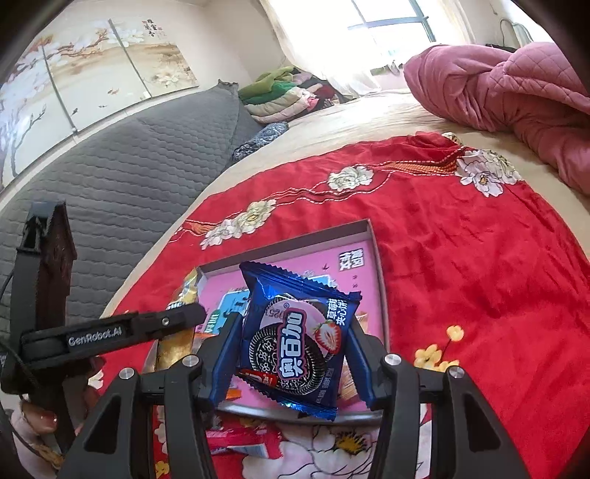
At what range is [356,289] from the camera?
0.786 feet

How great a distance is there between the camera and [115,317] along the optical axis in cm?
8.9

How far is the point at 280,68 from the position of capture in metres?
1.471

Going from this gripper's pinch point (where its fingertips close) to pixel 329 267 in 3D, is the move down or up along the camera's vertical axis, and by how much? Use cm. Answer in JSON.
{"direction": "up", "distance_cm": 2.4}

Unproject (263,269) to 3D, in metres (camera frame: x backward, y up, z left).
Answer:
(-0.114, -0.006, 0.015)

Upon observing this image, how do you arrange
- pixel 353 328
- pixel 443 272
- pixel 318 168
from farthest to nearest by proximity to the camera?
pixel 318 168
pixel 443 272
pixel 353 328

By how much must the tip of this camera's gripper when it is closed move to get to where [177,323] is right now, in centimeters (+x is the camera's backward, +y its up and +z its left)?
(-0.9, -0.9, 8.1)

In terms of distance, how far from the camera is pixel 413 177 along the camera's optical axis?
0.327 m

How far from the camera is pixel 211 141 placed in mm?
1149

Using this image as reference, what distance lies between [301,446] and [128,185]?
98.4 centimetres

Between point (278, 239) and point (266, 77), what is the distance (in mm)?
1803

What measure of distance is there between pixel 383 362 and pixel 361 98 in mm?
1709

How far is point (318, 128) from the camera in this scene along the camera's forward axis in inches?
38.05

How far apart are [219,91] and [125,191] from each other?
126.5 cm

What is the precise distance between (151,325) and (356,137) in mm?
734

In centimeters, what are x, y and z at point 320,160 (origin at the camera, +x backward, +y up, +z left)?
(-56.3, 26.2, -7.6)

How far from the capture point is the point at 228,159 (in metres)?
1.239

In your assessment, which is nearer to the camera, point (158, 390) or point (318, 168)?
point (158, 390)

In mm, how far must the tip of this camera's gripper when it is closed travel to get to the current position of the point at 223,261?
273

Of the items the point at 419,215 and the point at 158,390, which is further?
the point at 419,215

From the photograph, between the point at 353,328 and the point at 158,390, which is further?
the point at 353,328

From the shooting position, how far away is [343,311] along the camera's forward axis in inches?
4.14

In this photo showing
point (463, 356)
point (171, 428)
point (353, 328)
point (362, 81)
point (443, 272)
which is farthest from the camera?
point (362, 81)

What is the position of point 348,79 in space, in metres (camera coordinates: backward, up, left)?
(-1.835, 1.939, -0.610)

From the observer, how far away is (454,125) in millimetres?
452

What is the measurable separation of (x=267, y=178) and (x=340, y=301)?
1.887 ft

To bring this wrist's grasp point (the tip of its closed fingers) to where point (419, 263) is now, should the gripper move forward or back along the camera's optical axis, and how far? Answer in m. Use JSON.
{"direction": "forward", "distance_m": 0.087}
